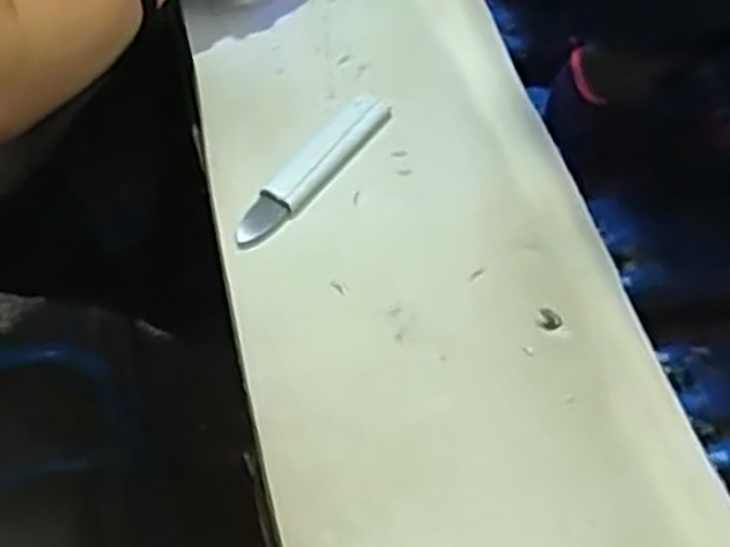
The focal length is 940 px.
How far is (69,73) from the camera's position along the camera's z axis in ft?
2.023

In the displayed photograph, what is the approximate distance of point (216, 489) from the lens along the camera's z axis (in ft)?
4.173

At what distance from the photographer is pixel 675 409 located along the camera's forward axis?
1.861ft

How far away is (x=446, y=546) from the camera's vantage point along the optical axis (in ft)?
1.634

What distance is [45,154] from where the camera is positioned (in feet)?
2.481

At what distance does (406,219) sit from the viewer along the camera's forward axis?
2.114 feet

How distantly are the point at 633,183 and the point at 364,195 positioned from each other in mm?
213

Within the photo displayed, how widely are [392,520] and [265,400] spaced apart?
9.7 centimetres

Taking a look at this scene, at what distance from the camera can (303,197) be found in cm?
64.8

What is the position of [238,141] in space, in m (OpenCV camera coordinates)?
(-0.095, -0.097, 0.681)

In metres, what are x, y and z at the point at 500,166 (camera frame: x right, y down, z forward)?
(0.088, -0.074, 0.685)

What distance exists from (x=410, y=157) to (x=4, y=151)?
12.88 inches

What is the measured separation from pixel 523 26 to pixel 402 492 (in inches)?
20.90

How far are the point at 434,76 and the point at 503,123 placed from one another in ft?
0.236

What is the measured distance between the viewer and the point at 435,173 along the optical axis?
2.242ft

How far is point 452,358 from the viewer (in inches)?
22.67

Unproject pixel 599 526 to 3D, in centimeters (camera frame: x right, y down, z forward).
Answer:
(11.5, 13.0, 51.8)
